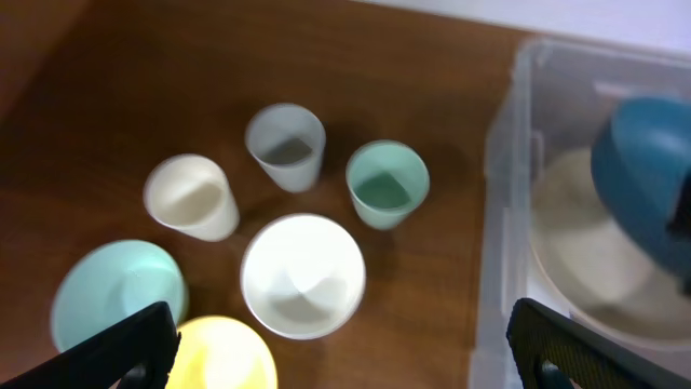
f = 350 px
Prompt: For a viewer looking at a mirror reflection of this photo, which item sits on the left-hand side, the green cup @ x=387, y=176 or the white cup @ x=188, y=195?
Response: the green cup

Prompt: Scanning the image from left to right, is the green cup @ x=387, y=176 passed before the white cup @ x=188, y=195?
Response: no

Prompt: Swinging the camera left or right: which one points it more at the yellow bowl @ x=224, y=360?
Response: left

